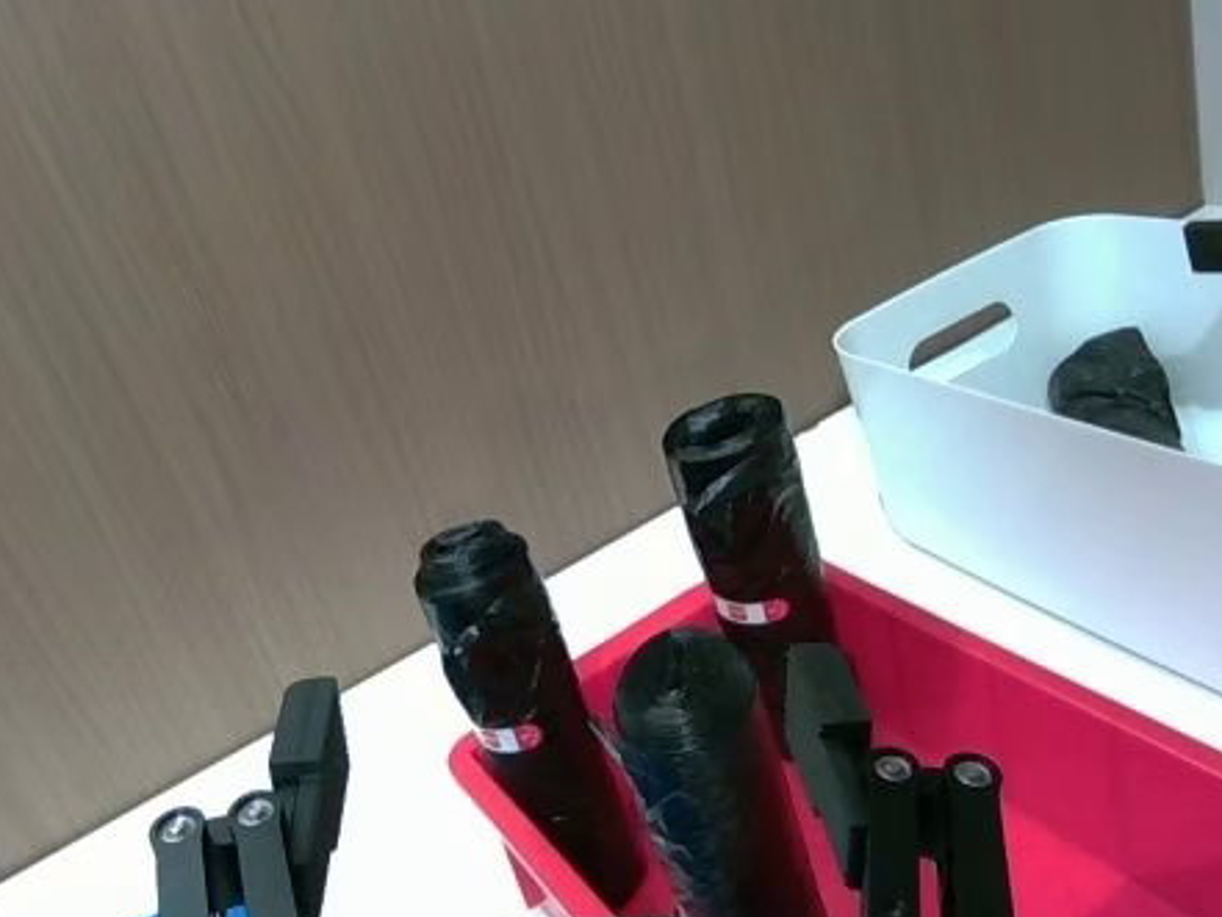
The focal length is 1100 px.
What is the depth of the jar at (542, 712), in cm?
38.9
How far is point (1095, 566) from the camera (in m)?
0.445
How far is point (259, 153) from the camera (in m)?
0.525
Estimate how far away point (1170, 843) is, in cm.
33.9
